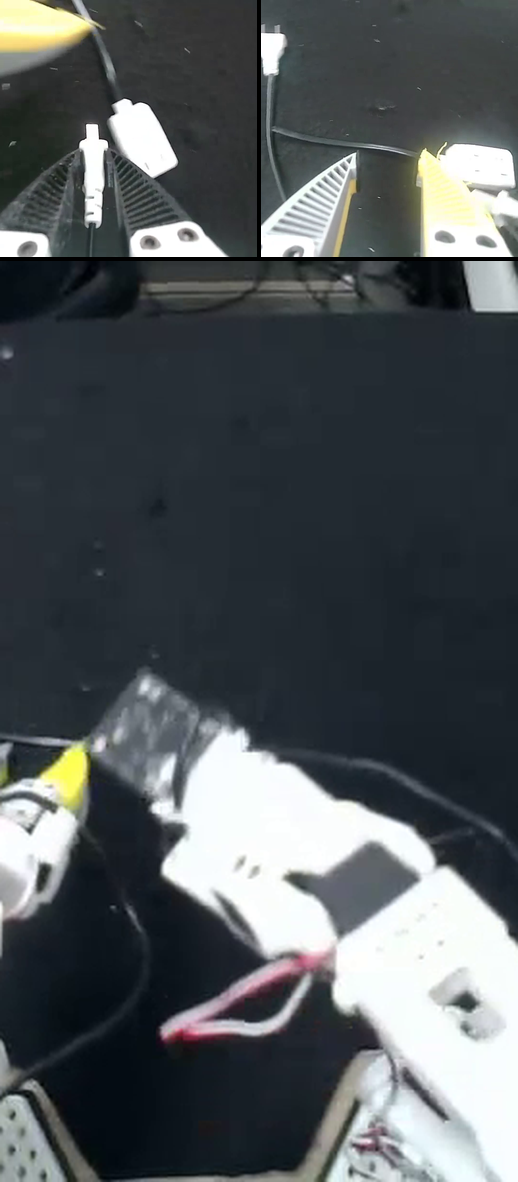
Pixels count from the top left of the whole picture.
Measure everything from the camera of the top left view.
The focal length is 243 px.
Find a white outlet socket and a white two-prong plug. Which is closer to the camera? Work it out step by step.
White outlet socket: pixel (142, 138), depth ≈ 16.0 cm
White two-prong plug: pixel (92, 179), depth ≈ 11.6 cm
Depths: 11.6 < 16.0
Closer to the camera: white two-prong plug
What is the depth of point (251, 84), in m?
0.200
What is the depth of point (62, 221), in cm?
8.6
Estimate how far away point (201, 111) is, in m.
0.190
